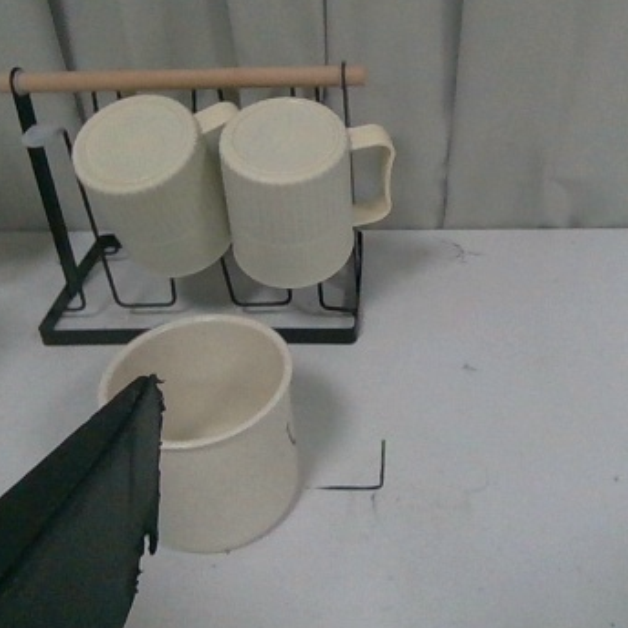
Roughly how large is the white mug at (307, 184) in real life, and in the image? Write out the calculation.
Actual size: about 11.7 cm
Edge pixels: (307, 101), (307, 285)
Apparent size = 285 - 101 = 184 px
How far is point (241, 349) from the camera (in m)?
0.397
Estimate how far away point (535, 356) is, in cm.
49.1
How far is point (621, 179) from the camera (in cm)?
59.2
